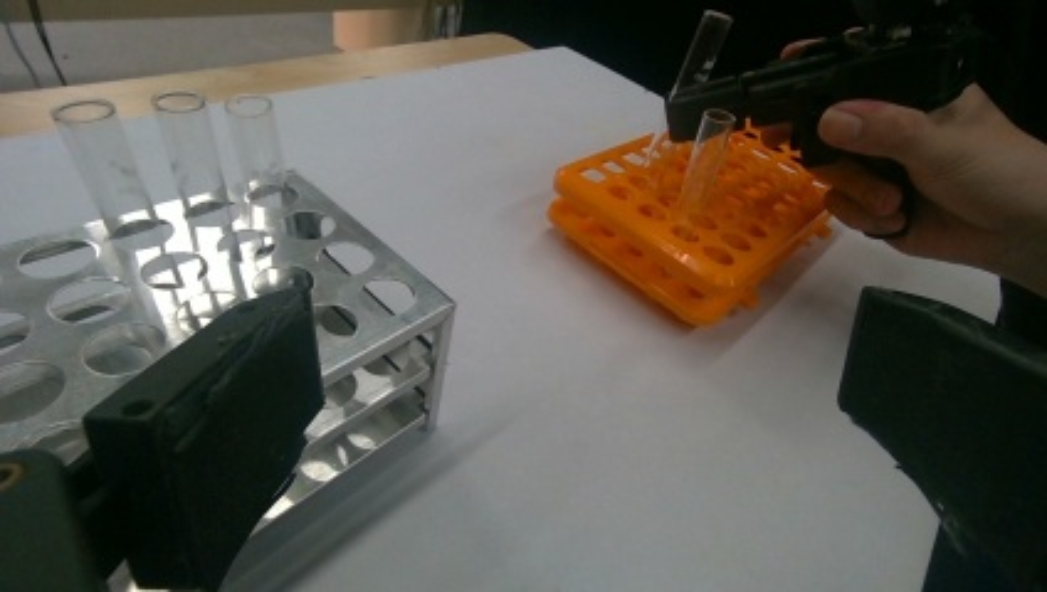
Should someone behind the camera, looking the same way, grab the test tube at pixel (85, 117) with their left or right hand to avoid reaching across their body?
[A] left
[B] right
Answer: A
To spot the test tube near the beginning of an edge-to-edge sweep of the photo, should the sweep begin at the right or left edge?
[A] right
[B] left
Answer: B
